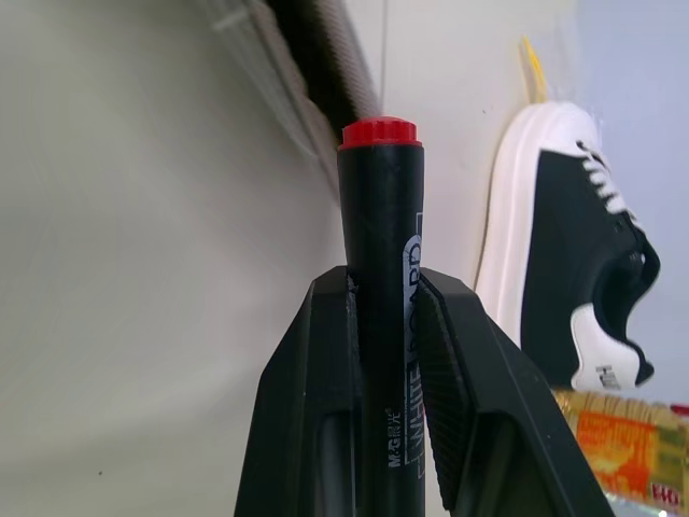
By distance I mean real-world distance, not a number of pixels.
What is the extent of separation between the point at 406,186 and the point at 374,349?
33 millimetres

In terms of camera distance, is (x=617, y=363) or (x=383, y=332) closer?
(x=383, y=332)

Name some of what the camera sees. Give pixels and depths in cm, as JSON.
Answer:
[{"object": "red marker", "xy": [381, 204], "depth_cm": 8.2}]

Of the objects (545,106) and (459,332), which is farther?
(545,106)

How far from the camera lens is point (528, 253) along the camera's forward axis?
0.31m

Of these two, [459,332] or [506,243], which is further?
[506,243]

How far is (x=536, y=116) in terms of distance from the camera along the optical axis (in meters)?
0.34

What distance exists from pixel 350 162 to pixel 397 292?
0.03m

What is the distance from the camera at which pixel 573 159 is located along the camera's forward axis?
32.0 cm

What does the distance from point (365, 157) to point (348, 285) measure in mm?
26

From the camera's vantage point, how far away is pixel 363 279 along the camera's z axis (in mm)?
86

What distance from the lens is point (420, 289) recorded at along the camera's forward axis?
3.41 inches

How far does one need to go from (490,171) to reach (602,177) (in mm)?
81

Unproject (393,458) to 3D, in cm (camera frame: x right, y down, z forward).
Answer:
(1.2, 4.4, 9.3)

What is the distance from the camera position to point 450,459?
66mm

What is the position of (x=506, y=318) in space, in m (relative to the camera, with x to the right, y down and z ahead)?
(0.121, 0.043, 0.308)

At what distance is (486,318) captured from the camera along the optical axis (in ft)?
0.24

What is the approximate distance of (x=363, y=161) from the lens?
81 millimetres
